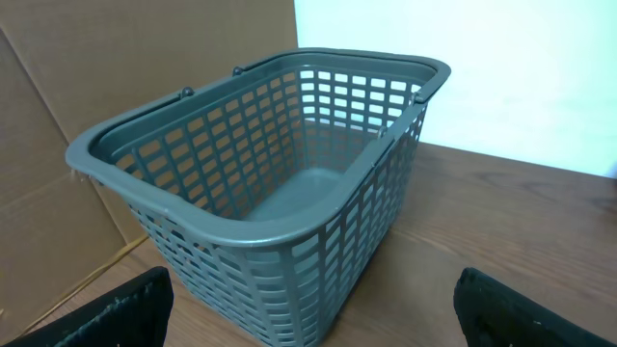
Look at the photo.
What's the range from the camera to pixel (279, 48)?
[a] 783 mm
[b] 1249 mm
[a]

From the camera, how far is pixel (441, 66)?
[a] 774 mm
[b] 443 mm
[b]

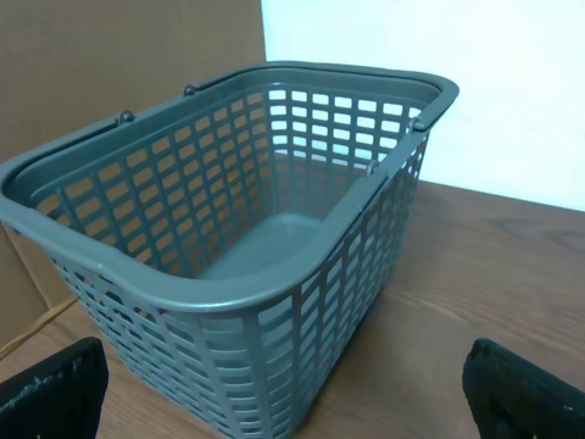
What's the range from the camera to pixel (307, 106)?
[a] 216 mm
[b] 575 mm
[c] 352 mm
[b]

From the camera, how far is pixel (88, 29)?
[a] 225 mm
[b] 1061 mm
[c] 489 mm
[d] 2306 mm
[c]

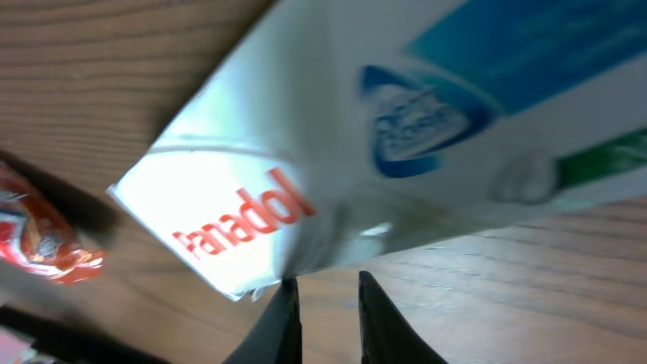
What's the range from the camera to pixel (631, 240)?
[a] 319 mm
[b] 151 mm
[c] 675 mm
[d] 71 mm
[d]

From the camera, how far is pixel (49, 24)?
[a] 27 mm
[b] 159 mm
[c] 49 mm
[d] 88 mm
[d]

